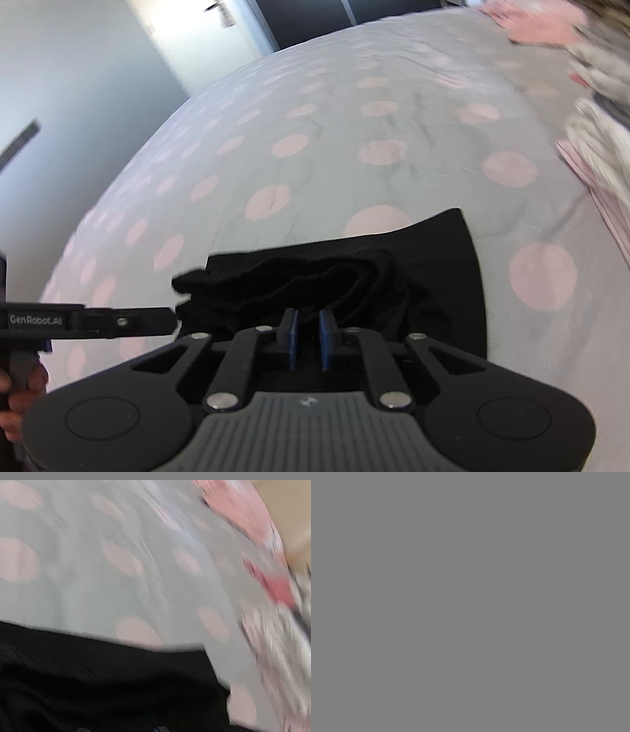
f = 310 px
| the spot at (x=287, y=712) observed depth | 47.0 cm |
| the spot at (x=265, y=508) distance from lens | 124.2 cm |
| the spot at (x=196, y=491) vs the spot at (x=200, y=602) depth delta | 51.5 cm |
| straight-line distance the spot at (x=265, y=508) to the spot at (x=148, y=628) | 107.6 cm |
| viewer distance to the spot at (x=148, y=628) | 39.3 cm |
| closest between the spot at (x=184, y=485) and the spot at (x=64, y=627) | the spot at (x=64, y=627) |
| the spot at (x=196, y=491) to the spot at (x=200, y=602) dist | 65.3 cm |
